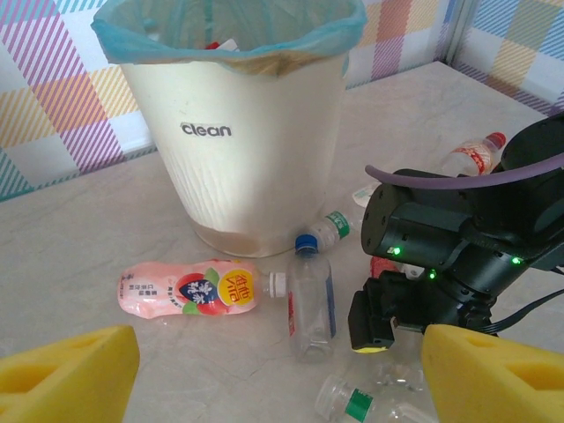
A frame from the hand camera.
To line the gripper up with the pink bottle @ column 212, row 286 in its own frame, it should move 7.5 cm to the left and 18.4 cm down.
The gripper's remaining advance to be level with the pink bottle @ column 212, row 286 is 25.9 cm.
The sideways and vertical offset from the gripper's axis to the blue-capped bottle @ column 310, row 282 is 4.1 cm to the right and 18.8 cm down.
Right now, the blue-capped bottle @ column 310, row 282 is 33.3 cm from the gripper tips.
